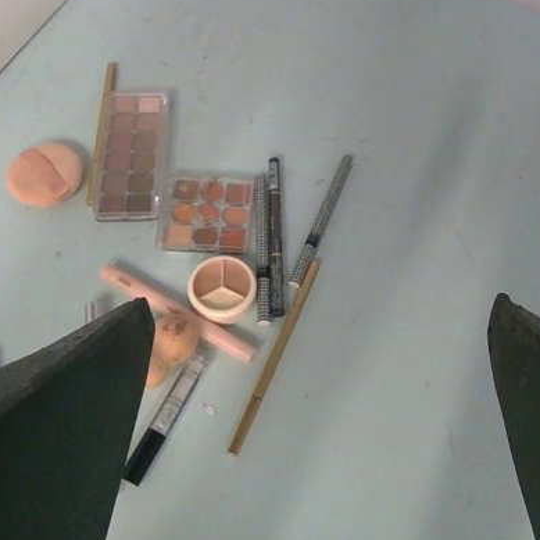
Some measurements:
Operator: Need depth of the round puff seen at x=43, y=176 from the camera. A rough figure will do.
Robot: 469 millimeters
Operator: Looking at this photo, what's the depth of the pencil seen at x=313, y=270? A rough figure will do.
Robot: 455 millimeters
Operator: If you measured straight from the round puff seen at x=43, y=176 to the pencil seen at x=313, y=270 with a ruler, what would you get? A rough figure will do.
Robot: 225 millimeters
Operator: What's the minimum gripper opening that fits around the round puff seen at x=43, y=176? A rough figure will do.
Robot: 58 millimeters
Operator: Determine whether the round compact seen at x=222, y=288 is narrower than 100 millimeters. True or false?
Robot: true
